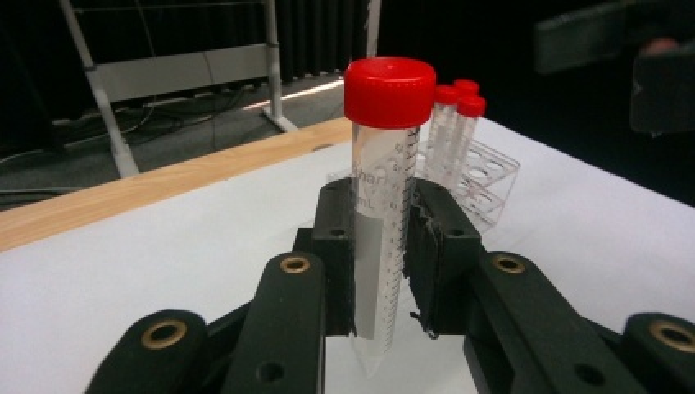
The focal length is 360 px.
Tell me the distance between the camera and the red-capped tube near (x=382, y=204). Measure in cm. Answer in a sentence.
The estimated depth of the red-capped tube near (x=382, y=204) from the camera is 8.2 cm.
depth check: the spot at pixel (x=35, y=192) vs the spot at pixel (x=95, y=230), which is farther
Answer in a sentence.
Between the spot at pixel (x=35, y=192) and the spot at pixel (x=95, y=230), the greater distance from the camera belongs to the spot at pixel (x=35, y=192).
Distance of the spot at pixel (x=15, y=151) from the lens, in cm? Answer in a sentence.
In this image, the depth of the spot at pixel (x=15, y=151) is roughly 152.8 cm.
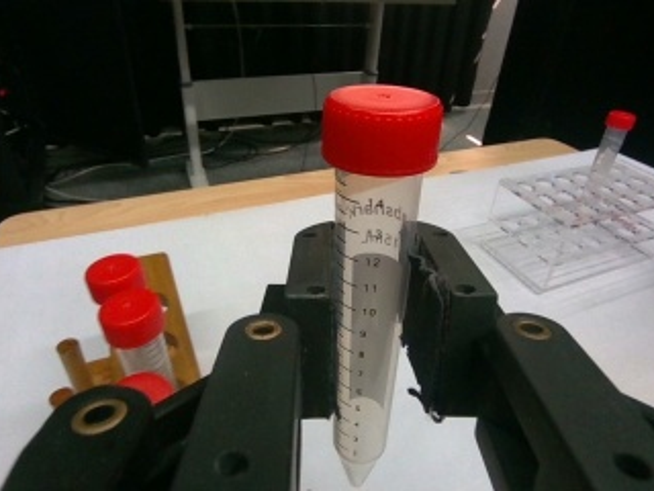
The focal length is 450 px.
Tell me the distance between the camera and the red cap near (x=383, y=134). Measure in cm. Answer in a sentence.
The estimated depth of the red cap near (x=383, y=134) from the camera is 6.9 cm.
depth check: the spot at pixel (x=444, y=27) vs the spot at pixel (x=379, y=438), which is farther
Answer in a sentence.
Between the spot at pixel (x=444, y=27) and the spot at pixel (x=379, y=438), the greater distance from the camera belongs to the spot at pixel (x=444, y=27).
Distance of the spot at pixel (x=309, y=97) from the lens, in cm? Answer in a sentence.
In this image, the depth of the spot at pixel (x=309, y=97) is roughly 189.2 cm.
